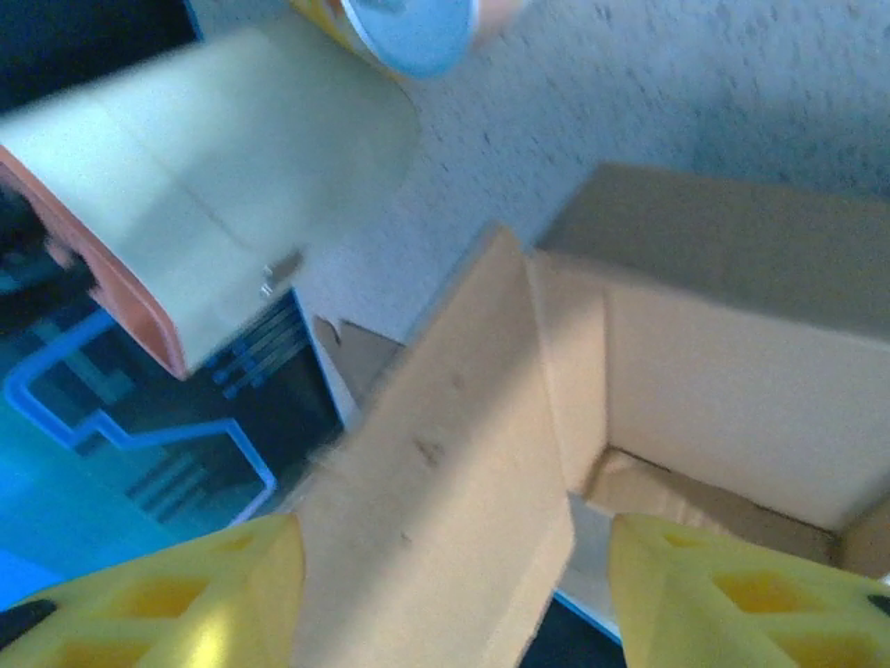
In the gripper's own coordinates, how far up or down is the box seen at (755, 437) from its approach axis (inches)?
Down by 5.0 inches.
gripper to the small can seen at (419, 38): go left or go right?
Left.
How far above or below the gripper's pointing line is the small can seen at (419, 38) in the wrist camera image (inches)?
Up by 3.4 inches.
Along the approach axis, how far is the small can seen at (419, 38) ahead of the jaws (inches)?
Roughly 7.7 inches.
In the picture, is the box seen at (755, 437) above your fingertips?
Yes.
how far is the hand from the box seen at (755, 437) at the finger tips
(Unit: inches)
Roughly 11.9 inches.
